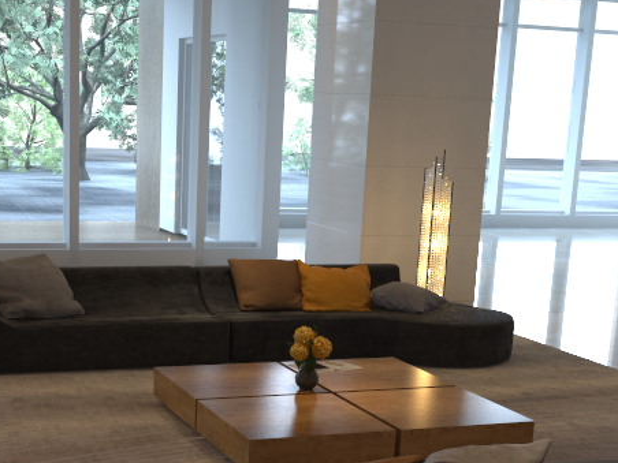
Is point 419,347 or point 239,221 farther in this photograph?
point 239,221

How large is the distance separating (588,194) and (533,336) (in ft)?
34.3

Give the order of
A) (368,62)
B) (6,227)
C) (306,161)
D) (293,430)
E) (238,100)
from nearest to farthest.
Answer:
(293,430) < (368,62) < (6,227) < (238,100) < (306,161)

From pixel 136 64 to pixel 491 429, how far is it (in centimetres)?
770

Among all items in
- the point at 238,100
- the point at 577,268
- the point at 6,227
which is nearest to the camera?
the point at 6,227

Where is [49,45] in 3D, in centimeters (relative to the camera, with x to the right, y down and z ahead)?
(-262, -186, 1252)

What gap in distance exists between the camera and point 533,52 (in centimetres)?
1932

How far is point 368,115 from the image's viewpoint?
36.4ft

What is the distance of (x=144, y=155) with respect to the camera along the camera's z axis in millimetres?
13031

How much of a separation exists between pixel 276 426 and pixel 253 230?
305 inches

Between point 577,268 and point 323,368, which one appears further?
point 577,268

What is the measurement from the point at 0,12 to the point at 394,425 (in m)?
7.76

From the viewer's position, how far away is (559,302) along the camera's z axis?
39.1 ft

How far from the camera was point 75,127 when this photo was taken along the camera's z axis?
41.0 ft

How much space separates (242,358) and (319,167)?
4036 millimetres

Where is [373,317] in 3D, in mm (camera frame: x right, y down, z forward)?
(463, 615, 8700)

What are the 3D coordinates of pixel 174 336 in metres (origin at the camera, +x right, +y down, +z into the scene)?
(-0.90, 0.70, 8.08)

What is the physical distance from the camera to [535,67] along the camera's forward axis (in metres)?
19.4

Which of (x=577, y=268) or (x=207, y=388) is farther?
(x=577, y=268)

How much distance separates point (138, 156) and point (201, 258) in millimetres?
1270

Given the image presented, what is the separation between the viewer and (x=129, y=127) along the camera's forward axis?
42.4 feet

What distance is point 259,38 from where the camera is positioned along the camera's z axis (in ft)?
44.0

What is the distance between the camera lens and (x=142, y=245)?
1305 centimetres
